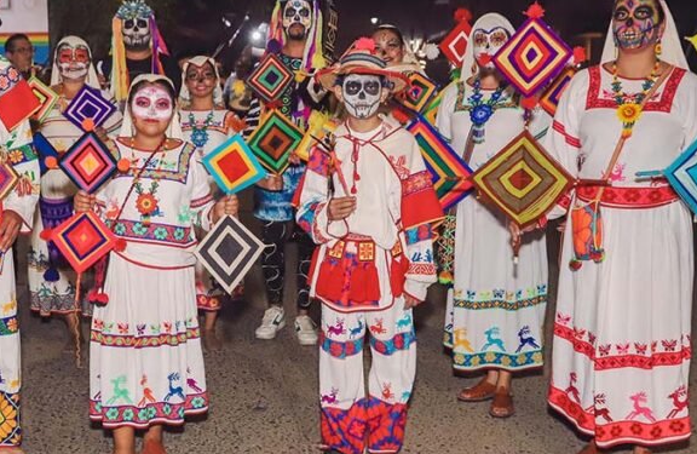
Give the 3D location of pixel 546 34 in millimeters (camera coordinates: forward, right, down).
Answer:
(4995, 997, -978)

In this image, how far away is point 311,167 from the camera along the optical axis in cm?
472

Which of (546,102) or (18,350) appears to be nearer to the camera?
(18,350)

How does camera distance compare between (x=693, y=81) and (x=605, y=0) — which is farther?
(x=605, y=0)

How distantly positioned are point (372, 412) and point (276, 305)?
2.60m

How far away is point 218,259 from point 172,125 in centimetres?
85

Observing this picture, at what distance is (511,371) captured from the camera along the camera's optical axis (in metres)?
5.77

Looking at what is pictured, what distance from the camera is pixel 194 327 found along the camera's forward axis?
15.3 feet

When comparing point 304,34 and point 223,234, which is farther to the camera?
point 304,34

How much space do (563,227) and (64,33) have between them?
2185 cm

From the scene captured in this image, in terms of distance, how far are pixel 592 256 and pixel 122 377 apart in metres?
2.33

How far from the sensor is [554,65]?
501 cm

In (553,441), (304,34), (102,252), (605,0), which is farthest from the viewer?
(605,0)

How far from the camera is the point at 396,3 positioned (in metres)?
39.1

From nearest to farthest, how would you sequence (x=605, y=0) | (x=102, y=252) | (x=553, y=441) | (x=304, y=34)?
(x=102, y=252)
(x=553, y=441)
(x=304, y=34)
(x=605, y=0)

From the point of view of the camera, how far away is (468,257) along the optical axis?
18.9ft

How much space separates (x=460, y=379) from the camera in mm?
6348

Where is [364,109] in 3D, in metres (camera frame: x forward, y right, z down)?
(4.61, 0.07, -0.56)

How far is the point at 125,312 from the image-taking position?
4.48 metres

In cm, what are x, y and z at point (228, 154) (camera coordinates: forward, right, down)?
(455, -58, -35)

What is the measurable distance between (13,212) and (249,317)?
3.58 metres

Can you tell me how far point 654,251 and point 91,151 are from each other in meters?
2.67

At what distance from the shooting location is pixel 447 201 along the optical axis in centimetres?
499
